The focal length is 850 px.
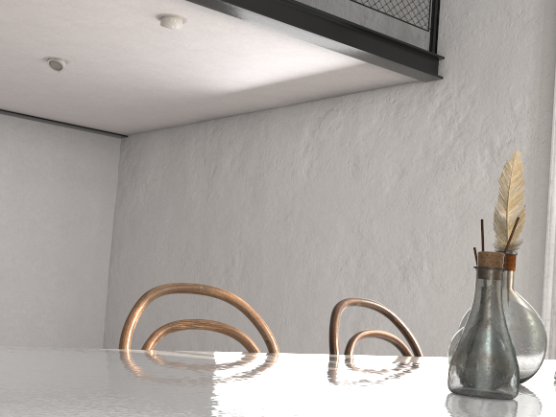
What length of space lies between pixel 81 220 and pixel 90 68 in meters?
2.70

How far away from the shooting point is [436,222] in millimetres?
5650

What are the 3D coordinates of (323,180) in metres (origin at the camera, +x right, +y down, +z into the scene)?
(0.34, -0.21, 6.51)

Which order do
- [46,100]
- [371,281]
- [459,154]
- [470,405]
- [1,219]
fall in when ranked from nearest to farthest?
[470,405] → [459,154] → [371,281] → [46,100] → [1,219]

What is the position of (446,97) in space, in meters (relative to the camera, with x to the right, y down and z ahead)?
(1.11, -0.74, 5.73)

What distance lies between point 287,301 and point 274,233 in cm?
58

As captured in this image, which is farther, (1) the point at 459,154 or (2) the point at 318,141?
(2) the point at 318,141

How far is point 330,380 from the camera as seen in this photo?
1309mm

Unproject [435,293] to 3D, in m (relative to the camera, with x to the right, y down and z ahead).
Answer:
(1.03, 0.56, 5.58)

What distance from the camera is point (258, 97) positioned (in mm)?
6692

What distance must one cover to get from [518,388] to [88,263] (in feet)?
25.3

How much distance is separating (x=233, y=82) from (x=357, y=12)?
42.5 inches

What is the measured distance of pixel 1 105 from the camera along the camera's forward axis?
25.3 ft

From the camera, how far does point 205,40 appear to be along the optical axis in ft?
17.4

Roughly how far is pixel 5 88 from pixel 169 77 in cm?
164

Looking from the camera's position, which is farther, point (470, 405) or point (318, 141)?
point (318, 141)

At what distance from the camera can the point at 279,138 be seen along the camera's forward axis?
22.8 feet

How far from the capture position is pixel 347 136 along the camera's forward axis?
251 inches

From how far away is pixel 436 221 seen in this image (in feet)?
18.5

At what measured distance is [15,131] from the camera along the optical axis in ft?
26.6

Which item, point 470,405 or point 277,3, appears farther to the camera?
point 277,3

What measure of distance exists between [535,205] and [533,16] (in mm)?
1169

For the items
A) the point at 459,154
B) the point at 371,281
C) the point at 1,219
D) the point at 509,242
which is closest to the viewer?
the point at 509,242
